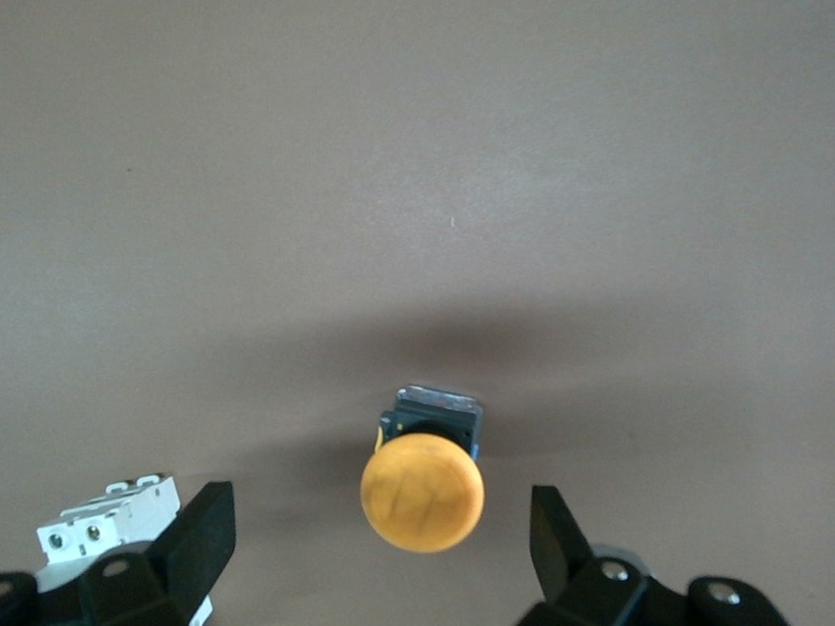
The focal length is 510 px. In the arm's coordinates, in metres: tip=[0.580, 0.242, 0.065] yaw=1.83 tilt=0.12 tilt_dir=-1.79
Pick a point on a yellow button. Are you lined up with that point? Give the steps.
Yellow button: pixel (423, 488)
Going straight down, the gripper lands at: (387, 498)
Error right in the image: about 0.013 m
Error up in the image: about 0.006 m
Image right, in the arm's axes = (cos(yaw), sin(yaw)) = (cos(1.83), sin(1.83)) = (-0.256, 0.967)
Image up, in the arm's axes = (-sin(yaw), cos(yaw)) = (-0.967, -0.256)
Move = error right * image right + error up * image up = 0.013 * (-0.256, 0.967) + 0.006 * (-0.967, -0.256) = (-0.009, 0.011) m
New position = tip + move = (0.580, 0.242) + (-0.009, 0.011) = (0.571, 0.253) m
Distance to move = sqrt((-0.009)^2 + 0.011^2) = 0.014 m
Lined up (within 0.02 m)? 0.014 < 0.02, so yes
